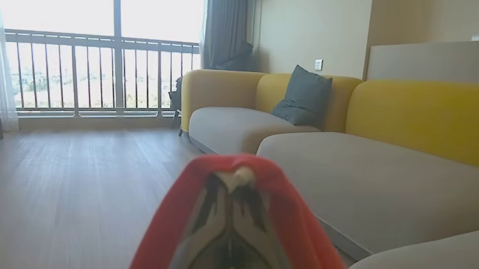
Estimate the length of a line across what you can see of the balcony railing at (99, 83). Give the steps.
Physical size: about 73.3 cm
Edge pixels: (97, 112), (103, 36)
Apparent size = sqrt((103 - 97)^2 + (112 - 36)^2) = 76 px
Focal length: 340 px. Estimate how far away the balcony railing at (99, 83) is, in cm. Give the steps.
Depth = focal length * physical size / apparent size = 340 * 73.3 / 76 = 327.9 cm
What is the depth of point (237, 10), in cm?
363.1
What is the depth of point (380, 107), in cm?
174.8
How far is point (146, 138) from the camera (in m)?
3.065
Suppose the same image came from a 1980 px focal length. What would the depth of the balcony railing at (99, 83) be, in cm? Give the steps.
Depth = focal length * physical size / apparent size = 1980 * 73.3 / 76 = 1909.7 cm
